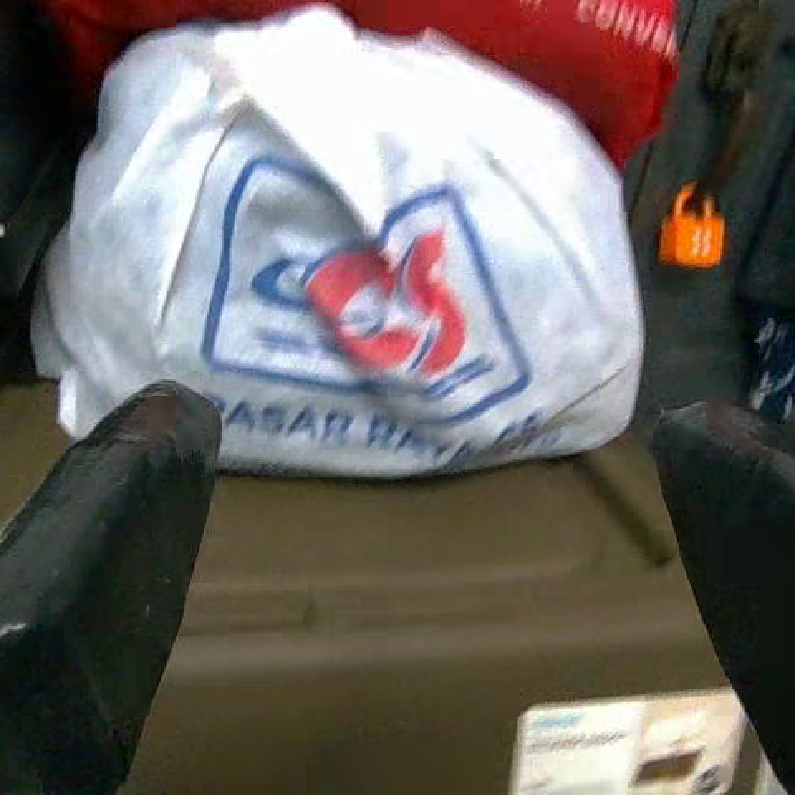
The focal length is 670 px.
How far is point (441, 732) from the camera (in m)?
0.223
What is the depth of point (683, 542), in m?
0.094
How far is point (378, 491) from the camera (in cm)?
31.6
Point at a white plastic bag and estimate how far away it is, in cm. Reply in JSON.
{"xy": [338, 264], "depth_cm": 28.6}
